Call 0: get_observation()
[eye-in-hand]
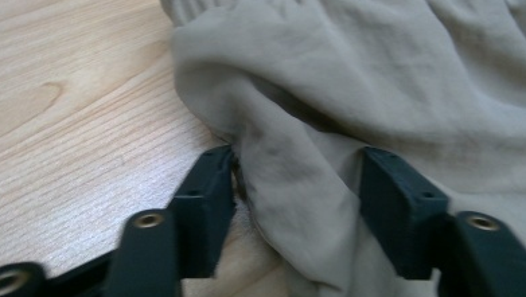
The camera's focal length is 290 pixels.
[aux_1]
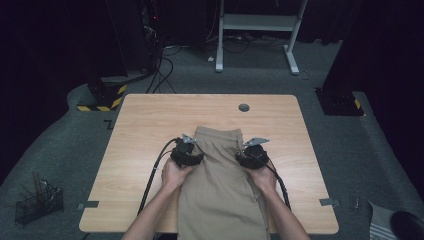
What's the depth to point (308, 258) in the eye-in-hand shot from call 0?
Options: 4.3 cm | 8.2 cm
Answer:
8.2 cm
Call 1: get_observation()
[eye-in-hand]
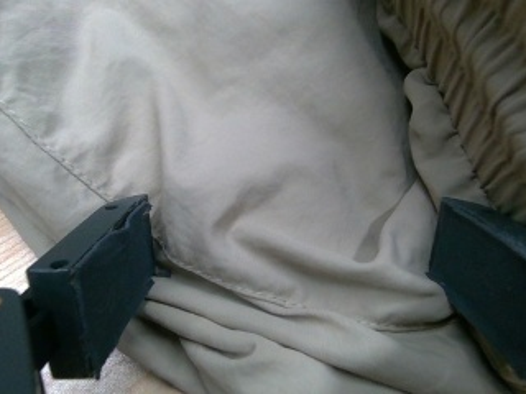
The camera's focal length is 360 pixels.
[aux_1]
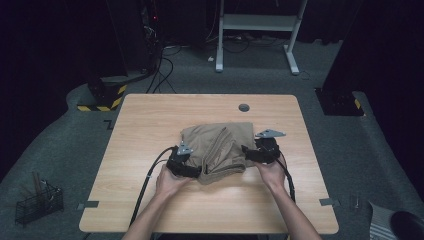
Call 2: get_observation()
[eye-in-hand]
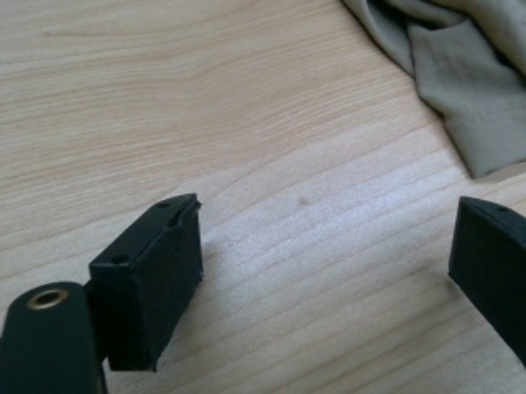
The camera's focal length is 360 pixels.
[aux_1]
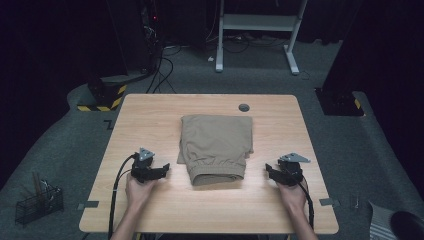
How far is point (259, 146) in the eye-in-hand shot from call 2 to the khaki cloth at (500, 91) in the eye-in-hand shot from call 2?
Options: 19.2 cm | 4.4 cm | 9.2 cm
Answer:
9.2 cm
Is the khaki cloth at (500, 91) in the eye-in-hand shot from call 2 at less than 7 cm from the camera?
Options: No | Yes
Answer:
No
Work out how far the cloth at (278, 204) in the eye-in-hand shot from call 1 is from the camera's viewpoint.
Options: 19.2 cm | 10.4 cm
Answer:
10.4 cm
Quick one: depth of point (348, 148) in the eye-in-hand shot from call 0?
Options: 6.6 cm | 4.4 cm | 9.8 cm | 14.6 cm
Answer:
9.8 cm
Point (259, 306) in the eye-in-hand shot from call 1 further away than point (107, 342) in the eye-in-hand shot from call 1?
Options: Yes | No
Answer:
Yes
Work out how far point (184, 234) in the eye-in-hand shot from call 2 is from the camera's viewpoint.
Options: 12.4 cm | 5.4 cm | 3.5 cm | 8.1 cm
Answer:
8.1 cm
